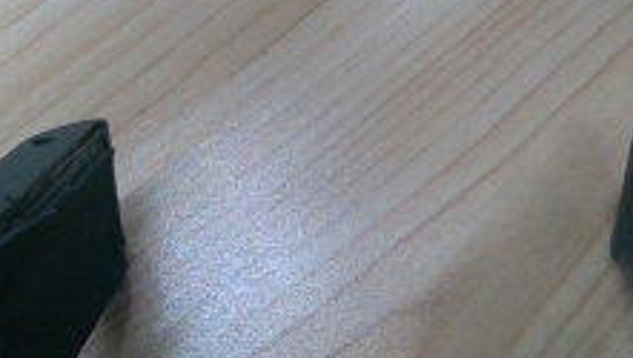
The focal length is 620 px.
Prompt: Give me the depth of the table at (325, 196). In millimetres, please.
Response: About 106 millimetres.

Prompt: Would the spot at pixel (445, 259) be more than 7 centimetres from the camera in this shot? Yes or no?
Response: yes

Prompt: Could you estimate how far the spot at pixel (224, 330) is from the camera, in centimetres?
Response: That's 9.7 centimetres.

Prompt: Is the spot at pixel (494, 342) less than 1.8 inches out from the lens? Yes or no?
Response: no

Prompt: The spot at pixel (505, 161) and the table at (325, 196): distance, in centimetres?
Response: roughly 3.2 centimetres

